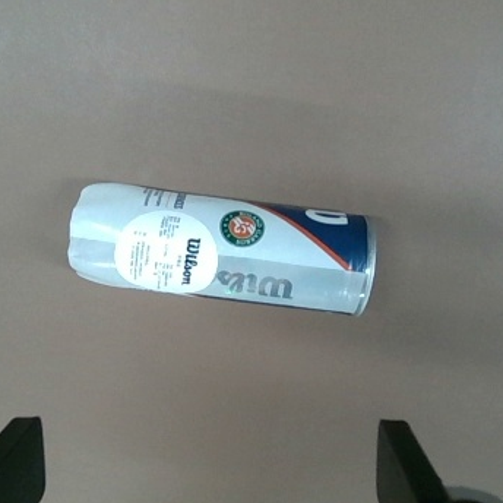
[INFO] longest extent of the labelled can at [148, 239]: 20.8 centimeters.
[INFO] the labelled can at [148, 239] measured width: 6.9 centimeters.
[INFO] the labelled can at [148, 239] distance to camera: 38.4 centimeters.
